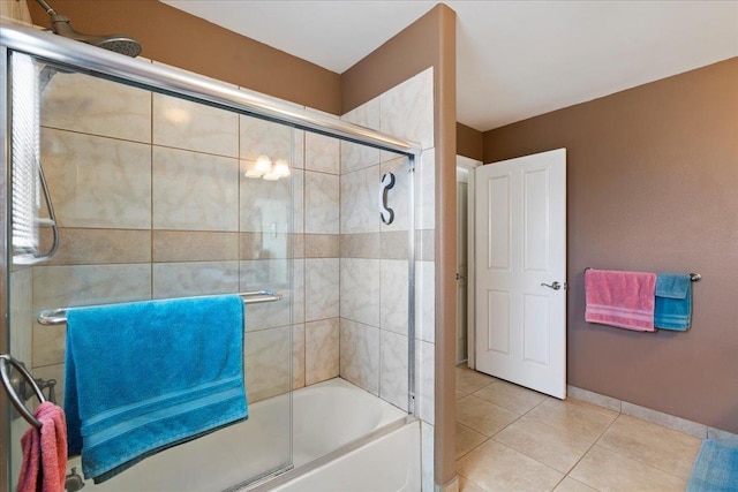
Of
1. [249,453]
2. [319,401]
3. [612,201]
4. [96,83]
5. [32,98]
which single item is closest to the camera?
[32,98]

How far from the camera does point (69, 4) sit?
1392mm

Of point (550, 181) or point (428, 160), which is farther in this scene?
point (550, 181)

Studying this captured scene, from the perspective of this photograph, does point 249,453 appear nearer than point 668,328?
Yes

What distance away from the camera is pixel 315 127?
4.42 feet

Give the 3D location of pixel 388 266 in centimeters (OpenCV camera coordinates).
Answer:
(11, 12, 181)

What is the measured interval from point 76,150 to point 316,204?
115 cm

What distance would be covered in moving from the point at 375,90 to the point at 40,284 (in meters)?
1.77

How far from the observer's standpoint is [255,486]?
1181 mm

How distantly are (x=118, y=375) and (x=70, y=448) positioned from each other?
226 mm

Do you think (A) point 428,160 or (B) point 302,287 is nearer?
(A) point 428,160

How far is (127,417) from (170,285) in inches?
20.3

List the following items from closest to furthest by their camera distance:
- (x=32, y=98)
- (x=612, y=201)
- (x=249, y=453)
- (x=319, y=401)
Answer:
(x=32, y=98) → (x=249, y=453) → (x=319, y=401) → (x=612, y=201)

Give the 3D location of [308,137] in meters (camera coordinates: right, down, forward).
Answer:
(-0.38, -0.68, 2.04)

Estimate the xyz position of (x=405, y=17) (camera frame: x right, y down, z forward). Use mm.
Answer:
(184, -1157, 1647)

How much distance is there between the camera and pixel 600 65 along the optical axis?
2086mm

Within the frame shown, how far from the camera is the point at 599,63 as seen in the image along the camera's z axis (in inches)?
81.7

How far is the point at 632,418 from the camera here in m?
2.29

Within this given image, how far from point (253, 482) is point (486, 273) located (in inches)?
97.5

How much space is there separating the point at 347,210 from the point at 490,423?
5.80 feet

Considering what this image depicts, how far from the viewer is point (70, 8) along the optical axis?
140 cm

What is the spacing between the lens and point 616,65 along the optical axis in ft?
6.81

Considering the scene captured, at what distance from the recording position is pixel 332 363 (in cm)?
216
